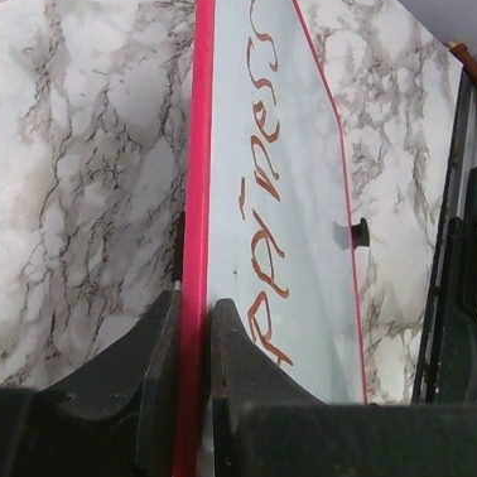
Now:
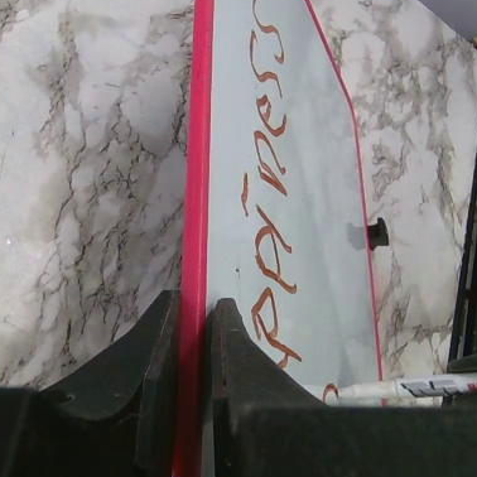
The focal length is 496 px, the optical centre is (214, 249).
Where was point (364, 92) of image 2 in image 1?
[345, 91]
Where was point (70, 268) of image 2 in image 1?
[54, 259]
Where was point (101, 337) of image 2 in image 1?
[85, 330]
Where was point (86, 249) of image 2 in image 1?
[71, 240]
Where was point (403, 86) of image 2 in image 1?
[382, 86]
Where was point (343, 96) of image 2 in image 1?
[326, 94]
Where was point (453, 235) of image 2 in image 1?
[426, 234]
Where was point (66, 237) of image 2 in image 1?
[51, 227]
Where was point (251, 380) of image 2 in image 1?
on the gripper
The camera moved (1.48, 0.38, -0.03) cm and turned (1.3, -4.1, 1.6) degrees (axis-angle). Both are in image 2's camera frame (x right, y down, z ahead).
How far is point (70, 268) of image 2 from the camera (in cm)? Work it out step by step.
In image 1: (54, 259)
Lens distortion: small
Corrected for the turn = (54, 259) rotated by (-1.3, 4.1, -1.6) degrees = (93, 274)
Shift in x = 93 − 70 = 23 px
Pixels from centre = 93 − 214 = -121 px
Depth = (focal length × move right − pixels from centre × move ahead) / shift = (496 × 1.48 − (-121) × (-0.03)) / 23 = (734.08 − 3.63) / 23 = 730.45 / 23 = 31.8 cm
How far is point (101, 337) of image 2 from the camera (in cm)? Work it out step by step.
In image 1: (85, 330)
Lens distortion: small
Corrected for the turn = (85, 330) rotated by (-1.3, 4.1, -1.6) degrees = (124, 343)
Shift in x = 124 − 101 = 23 px
Pixels from centre = 124 − 214 = -90 px
Depth = (focal length × move right − pixels from centre × move ahead) / shift = (496 × 1.48 − (-90) × (-0.03)) / 23 = (734.08 − 2.7) / 23 = 731.38 / 23 = 31.8 cm
